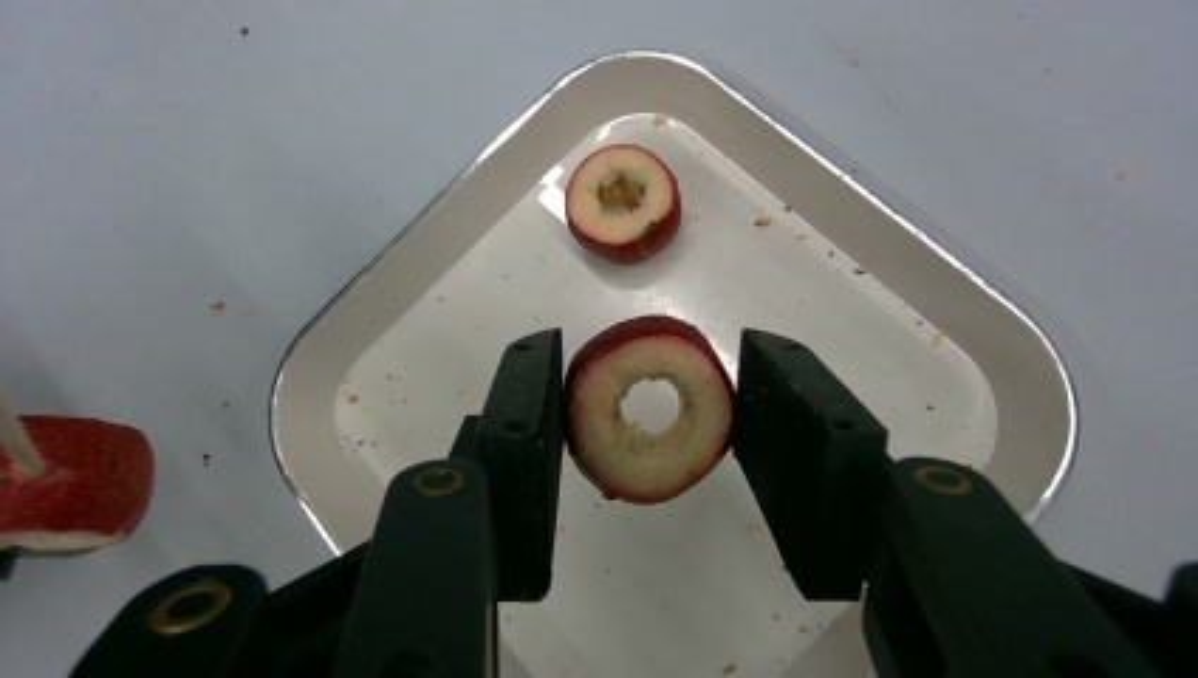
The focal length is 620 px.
Q: After a pan to centre the shallow white tray at (795, 261) that stops halfway, on which side of centre does the shallow white tray at (795, 261) remain, left or right?
A: right
Q: Which edge of the photo, left or right, is the shallow white tray at (795, 261) nearer to?
A: right
